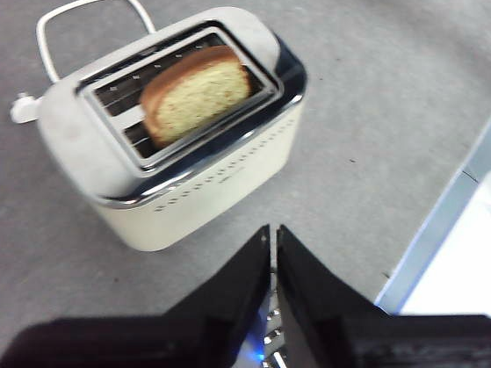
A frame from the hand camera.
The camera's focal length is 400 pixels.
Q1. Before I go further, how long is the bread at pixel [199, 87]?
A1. 99mm

